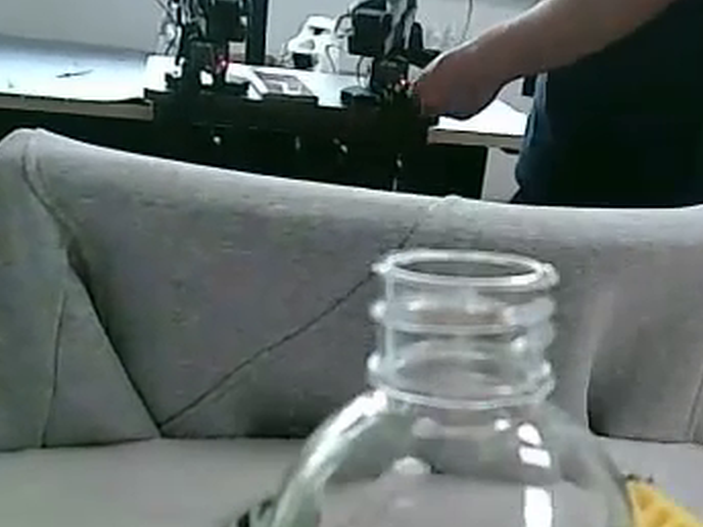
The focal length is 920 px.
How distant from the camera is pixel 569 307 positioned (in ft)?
1.756

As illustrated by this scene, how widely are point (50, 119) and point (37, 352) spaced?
4.525 ft

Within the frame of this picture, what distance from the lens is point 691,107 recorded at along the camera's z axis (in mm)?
898

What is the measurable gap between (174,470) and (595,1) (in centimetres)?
56.5

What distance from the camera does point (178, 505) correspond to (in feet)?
1.708

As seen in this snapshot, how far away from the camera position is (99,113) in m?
1.767

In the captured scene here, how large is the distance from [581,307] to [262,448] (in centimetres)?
21.7

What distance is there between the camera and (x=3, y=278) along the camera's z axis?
49.9cm

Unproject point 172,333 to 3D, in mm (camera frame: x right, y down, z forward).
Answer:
(-98, 39, 516)

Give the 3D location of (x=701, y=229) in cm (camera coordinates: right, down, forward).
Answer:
(20.9, -2.0, 53.9)

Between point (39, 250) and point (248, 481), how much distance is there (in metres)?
0.177

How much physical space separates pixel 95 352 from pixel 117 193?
97 millimetres

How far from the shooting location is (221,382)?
537 mm

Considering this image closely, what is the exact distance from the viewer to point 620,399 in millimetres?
586

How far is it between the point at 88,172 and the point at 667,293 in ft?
1.087

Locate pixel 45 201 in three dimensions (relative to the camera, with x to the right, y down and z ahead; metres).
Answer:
(-0.152, -0.031, 0.478)

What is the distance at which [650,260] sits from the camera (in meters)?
0.530

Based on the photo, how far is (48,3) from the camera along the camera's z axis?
248.6 cm
